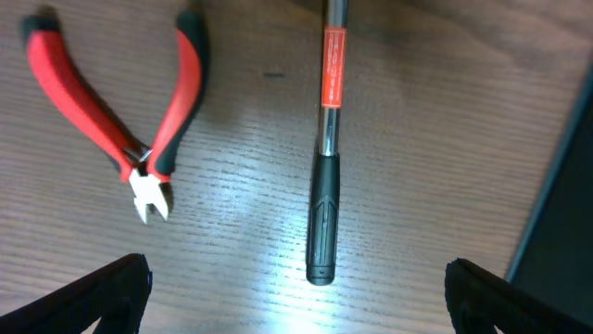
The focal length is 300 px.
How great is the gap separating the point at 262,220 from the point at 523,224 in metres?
0.158

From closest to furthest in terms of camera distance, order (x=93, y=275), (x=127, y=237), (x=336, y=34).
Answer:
(x=93, y=275) < (x=336, y=34) < (x=127, y=237)

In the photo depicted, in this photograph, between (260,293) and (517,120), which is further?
(260,293)

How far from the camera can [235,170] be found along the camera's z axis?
16.4 cm

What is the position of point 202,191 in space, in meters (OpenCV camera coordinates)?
(-0.054, 0.013, 0.168)

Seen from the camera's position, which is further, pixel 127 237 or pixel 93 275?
pixel 127 237

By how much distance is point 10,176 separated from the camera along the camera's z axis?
0.161 m

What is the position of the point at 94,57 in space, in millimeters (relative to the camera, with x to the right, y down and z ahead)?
(-98, -53, 143)

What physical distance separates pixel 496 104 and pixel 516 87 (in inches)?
0.49

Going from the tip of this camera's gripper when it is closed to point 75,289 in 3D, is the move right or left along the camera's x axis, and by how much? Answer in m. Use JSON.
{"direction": "left", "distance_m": 0.051}

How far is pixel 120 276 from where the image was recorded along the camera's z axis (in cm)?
8.1

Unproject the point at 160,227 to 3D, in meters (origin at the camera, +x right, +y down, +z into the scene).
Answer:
(-0.080, 0.035, 0.174)

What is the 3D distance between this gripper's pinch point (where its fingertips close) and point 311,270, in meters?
0.083

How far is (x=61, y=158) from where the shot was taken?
0.521 ft

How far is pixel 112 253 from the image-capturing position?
179 mm

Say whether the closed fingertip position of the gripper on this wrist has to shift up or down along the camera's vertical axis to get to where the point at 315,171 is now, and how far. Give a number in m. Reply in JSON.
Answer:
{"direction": "up", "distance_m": 0.032}

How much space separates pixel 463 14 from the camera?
0.142m

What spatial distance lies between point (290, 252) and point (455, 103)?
0.408ft

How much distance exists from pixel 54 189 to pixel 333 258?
160 mm

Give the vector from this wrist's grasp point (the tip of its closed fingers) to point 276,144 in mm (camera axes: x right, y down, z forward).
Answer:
(-11, -46, 65)

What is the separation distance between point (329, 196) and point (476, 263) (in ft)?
0.366

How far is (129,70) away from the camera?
5.72 inches

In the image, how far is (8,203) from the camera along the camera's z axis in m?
0.166

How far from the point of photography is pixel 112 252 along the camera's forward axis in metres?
0.179

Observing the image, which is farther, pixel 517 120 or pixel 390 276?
pixel 390 276

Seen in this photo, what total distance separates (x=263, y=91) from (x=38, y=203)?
0.142m

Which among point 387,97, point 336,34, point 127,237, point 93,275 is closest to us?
point 93,275
